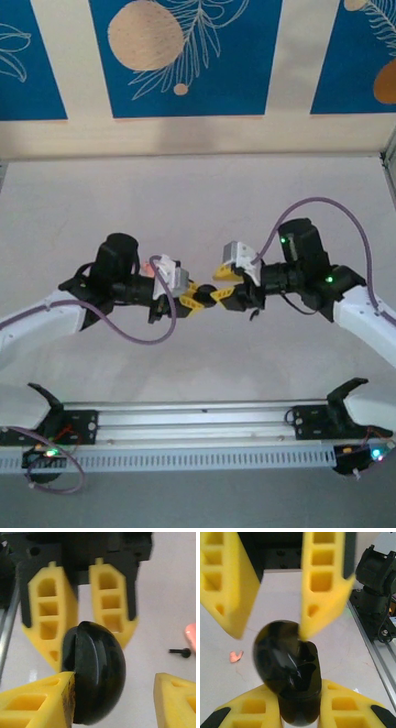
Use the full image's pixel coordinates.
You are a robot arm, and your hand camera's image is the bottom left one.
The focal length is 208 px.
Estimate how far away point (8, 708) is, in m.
0.063
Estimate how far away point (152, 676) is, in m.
0.298
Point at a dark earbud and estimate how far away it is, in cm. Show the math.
Pixel: (180, 652)
Edges: (169, 653), (190, 653)
Size in pixels = 190 - 169 = 21 px
Real size ~ 3.2 cm
Distance = focal length * real size / size in pixels = 208 * 3.2 / 21 = 31.7 cm
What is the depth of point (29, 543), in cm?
12.5
